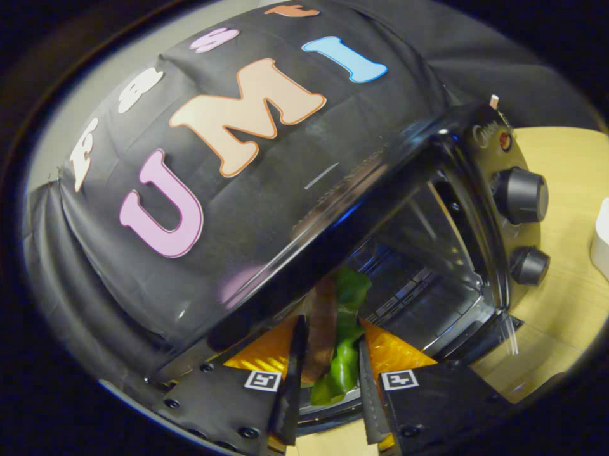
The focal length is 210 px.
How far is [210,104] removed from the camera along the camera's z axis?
429 mm

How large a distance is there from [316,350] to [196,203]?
0.54 m

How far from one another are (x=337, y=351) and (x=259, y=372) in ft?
0.16

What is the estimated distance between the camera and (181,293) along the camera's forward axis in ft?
1.89

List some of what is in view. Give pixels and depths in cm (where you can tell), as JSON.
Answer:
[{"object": "food", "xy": [340, 329], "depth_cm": 10.6}, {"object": "toaster oven", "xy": [428, 253]}, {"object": "desk", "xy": [569, 183]}, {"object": "rack", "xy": [410, 297]}]

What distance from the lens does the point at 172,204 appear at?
0.51m

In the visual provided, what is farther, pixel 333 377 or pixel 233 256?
pixel 233 256

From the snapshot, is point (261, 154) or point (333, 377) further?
point (261, 154)

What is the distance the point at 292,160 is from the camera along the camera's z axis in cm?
50.3

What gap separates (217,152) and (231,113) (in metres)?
0.13

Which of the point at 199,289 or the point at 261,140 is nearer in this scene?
the point at 261,140

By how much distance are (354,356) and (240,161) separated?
51.9 centimetres

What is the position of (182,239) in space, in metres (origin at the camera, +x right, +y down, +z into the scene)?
(-0.362, 0.035, 0.536)

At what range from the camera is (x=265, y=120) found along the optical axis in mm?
466

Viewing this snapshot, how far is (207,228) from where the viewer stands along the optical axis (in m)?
0.53

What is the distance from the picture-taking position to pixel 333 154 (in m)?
0.51

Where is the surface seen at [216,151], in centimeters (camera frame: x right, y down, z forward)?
(-23.6, -22.8, 47.3)

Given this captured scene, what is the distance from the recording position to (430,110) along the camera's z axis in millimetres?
491
